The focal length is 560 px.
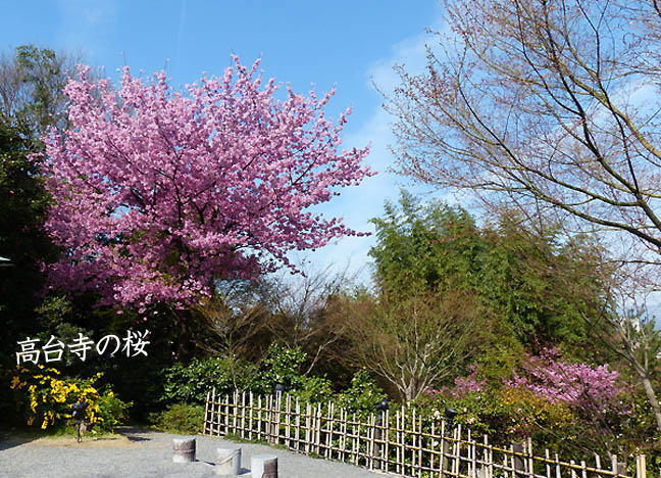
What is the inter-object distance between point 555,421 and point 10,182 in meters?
10.9

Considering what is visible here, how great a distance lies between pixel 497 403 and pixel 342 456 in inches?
98.3

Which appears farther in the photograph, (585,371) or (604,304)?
(585,371)

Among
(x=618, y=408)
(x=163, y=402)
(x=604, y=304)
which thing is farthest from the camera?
(x=163, y=402)

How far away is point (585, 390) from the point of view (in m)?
8.24

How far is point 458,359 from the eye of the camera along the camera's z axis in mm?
13891

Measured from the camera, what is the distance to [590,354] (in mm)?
14219

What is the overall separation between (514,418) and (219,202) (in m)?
6.88

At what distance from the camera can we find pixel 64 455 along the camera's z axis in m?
7.48

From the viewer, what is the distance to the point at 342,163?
11.9 meters

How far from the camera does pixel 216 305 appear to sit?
1162cm

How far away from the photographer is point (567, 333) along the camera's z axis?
15.9 m

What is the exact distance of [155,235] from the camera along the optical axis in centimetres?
1221

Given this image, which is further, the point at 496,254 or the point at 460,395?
the point at 496,254

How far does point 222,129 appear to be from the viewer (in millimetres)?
11406

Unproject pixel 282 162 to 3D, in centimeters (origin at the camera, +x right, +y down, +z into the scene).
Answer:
(-99, -155, 1131)

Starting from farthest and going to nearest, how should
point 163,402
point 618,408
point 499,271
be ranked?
point 499,271, point 163,402, point 618,408

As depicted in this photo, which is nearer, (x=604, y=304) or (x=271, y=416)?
(x=604, y=304)

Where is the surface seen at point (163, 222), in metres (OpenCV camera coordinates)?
(-3.54, -0.36, 11.80)

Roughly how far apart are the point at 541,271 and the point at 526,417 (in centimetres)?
274

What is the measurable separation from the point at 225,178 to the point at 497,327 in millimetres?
9037

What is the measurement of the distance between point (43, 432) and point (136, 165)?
507 cm

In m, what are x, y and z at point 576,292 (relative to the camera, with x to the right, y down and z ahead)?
(3.14, 0.68, 7.09)
